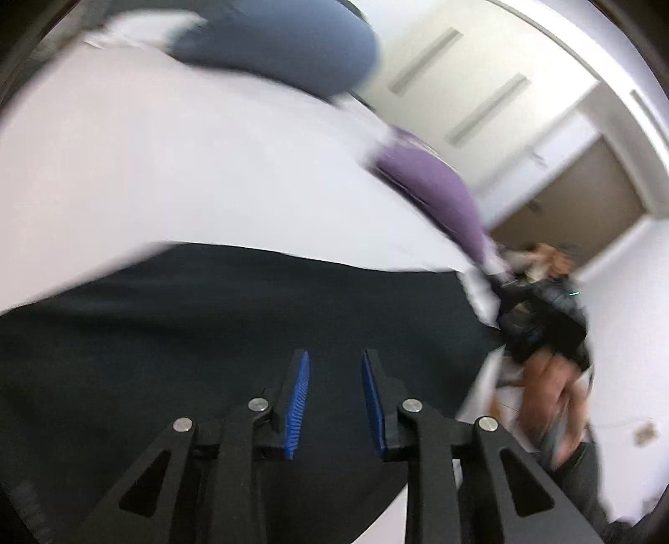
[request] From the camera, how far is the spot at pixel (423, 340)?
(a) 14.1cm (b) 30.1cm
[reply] (b)
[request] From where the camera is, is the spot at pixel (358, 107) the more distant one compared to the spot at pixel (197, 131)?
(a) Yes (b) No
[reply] (a)
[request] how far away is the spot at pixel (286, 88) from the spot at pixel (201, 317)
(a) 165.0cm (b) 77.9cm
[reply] (b)
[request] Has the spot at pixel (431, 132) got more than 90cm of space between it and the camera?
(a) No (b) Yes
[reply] (b)
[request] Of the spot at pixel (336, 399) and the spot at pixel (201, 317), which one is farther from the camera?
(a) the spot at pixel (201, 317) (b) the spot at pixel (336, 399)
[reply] (b)
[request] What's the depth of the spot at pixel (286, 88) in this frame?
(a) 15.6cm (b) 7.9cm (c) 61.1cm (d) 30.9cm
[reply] (c)
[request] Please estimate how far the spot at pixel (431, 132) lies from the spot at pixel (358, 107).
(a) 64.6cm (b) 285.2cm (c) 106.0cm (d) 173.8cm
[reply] (c)
